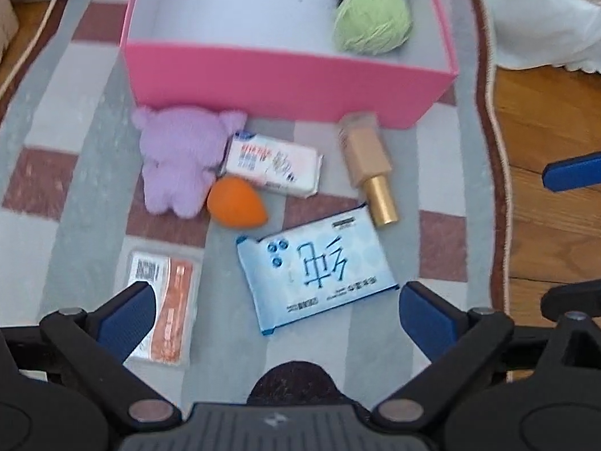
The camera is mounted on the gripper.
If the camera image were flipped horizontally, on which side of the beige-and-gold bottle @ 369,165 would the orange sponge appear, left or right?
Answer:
right
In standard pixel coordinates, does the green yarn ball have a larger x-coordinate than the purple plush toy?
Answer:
yes
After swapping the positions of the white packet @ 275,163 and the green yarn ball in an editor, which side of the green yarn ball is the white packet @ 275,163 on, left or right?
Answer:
right
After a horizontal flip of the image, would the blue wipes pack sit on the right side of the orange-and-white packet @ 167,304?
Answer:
no
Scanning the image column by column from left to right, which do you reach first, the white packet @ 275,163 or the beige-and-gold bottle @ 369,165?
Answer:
the white packet
